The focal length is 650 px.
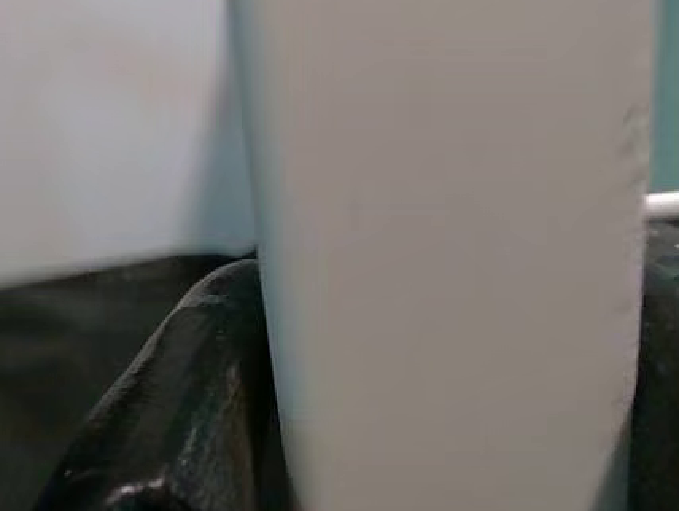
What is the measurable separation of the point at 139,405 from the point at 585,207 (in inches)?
1.83

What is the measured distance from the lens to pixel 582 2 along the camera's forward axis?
5.6 centimetres

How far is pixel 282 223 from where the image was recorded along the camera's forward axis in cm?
6.1

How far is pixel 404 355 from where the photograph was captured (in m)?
0.065

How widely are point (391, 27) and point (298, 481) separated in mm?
48

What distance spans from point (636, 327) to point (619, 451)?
0.047 feet

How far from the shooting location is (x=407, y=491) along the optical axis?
70mm

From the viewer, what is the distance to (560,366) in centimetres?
6.6

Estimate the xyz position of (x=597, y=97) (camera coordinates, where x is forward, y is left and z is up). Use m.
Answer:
(0.058, -0.024, 0.015)

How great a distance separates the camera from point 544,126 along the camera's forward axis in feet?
0.192

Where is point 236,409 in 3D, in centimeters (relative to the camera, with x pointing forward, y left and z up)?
(6.6, 1.0, -1.5)

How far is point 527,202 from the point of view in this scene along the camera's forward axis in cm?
6.0

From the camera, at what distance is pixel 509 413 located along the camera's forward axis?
6.7cm

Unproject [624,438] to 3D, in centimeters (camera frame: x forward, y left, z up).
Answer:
(7.0, -3.1, -1.9)

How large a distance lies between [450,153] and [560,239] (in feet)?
0.045

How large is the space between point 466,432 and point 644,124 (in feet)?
0.115

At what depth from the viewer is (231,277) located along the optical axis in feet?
0.272
